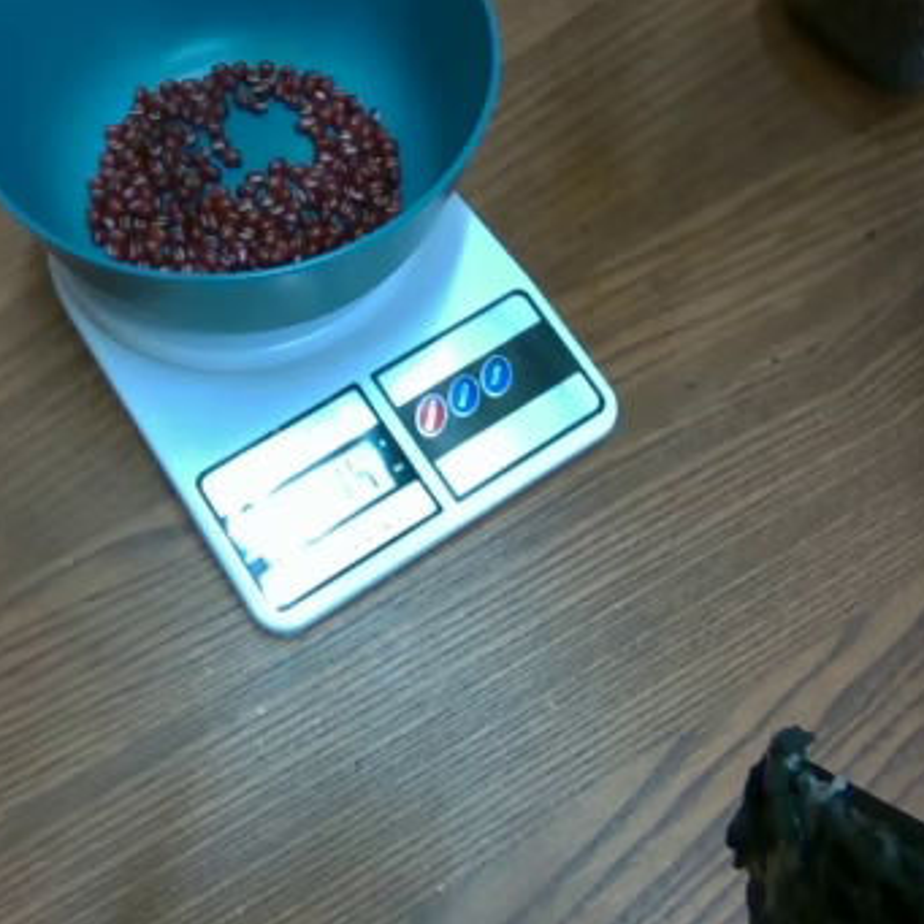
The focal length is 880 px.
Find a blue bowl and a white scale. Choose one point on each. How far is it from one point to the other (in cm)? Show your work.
Blue bowl: at (58, 52), depth ≈ 30.3 cm
White scale: at (348, 429), depth ≈ 31.1 cm
Offset in the image plane ≈ 16.4 cm
Depth offset = 31.1 − 30.3 = 0.8 cm
Total distance = √(offset in the image plane² + depth offset²) = √(16.4² + 0.8²) = 16.4 cm
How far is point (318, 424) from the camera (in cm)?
31.1
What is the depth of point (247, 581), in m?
0.296
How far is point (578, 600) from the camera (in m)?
0.309
